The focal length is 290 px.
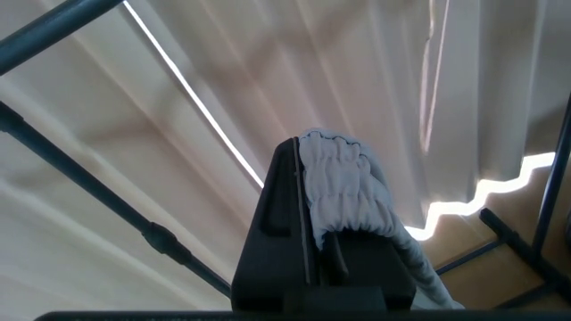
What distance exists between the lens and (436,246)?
3.546 ft

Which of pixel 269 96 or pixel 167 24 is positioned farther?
pixel 269 96

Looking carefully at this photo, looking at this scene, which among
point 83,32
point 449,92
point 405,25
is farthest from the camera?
point 449,92

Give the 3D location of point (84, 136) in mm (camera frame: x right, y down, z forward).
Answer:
(-413, -54, 607)

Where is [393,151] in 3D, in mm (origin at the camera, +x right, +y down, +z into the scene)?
(332, -34, 859)

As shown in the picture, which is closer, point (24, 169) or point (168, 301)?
point (24, 169)

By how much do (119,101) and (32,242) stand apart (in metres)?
0.488

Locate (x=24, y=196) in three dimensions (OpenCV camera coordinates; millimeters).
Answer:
(-598, 79, 675)

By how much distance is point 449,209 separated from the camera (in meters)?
1.122

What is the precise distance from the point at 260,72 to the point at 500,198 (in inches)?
40.98

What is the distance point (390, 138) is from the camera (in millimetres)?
829

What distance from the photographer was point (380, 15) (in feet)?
2.058

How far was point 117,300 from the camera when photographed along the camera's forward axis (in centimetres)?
97.3

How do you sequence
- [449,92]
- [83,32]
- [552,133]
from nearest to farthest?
[83,32] → [449,92] → [552,133]

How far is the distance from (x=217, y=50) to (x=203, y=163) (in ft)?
0.942

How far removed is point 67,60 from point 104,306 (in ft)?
2.687

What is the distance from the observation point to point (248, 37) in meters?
0.592

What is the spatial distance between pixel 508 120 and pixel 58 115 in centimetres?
119.8

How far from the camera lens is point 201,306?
111.4 cm

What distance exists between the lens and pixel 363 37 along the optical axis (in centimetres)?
64.9

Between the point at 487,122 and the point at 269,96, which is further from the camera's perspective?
the point at 487,122

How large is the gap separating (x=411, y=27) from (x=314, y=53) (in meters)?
0.236

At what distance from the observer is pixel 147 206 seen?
0.756 metres
